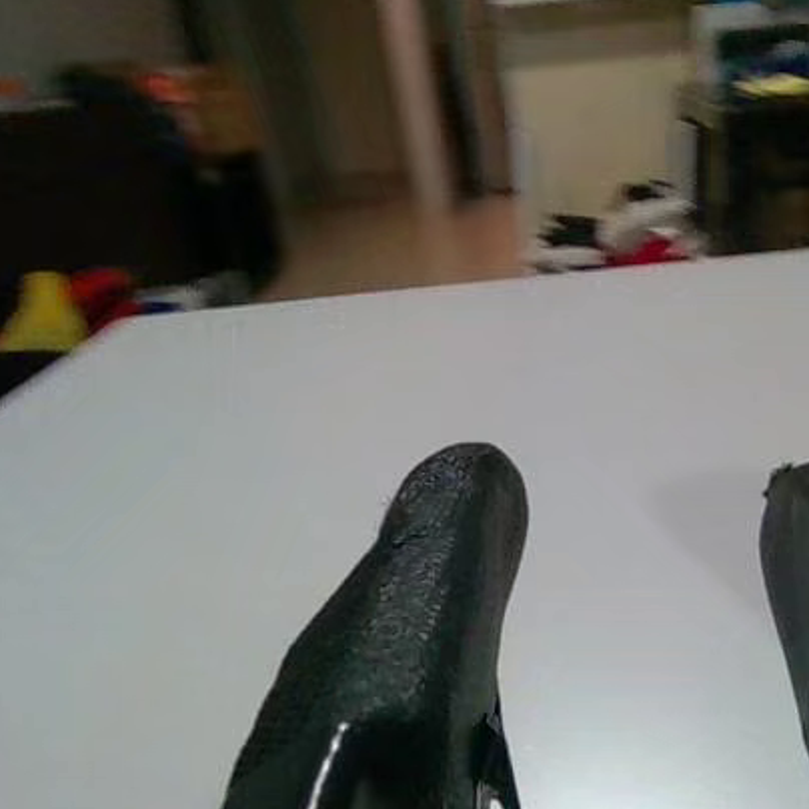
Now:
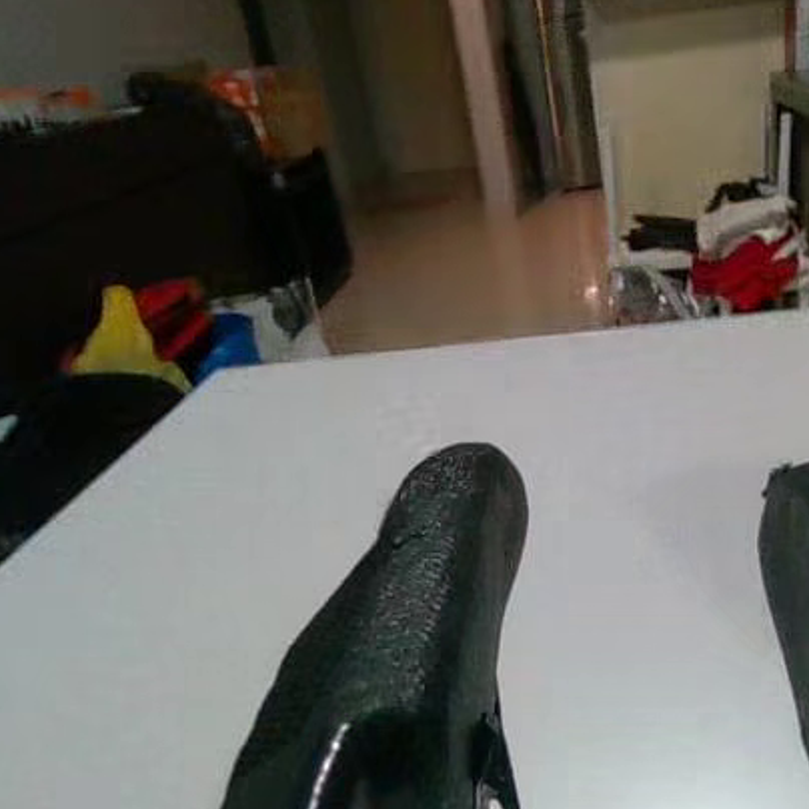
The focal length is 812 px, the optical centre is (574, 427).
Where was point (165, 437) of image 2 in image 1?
[79, 367]
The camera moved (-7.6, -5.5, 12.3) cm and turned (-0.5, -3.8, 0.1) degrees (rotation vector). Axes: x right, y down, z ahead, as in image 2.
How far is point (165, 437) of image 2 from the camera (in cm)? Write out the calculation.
In image 1: (79, 367)
Lens distortion: small
Corrected for the turn = (79, 367) rotated by (0.5, 3.8, -0.1) degrees = (150, 363)
Parallax in y = 363 - 437 = -74 px
Pixels from centre = 363 - 427 = -64 px
Depth = (focal length * move down - pixels from centre * move ahead) / parallax = (812 * (-5.5) - (-64) * 12.3) / (-74) = (-4466 - (-787.2)) / (-74) = -3678.8 / (-74) = 49.7 cm
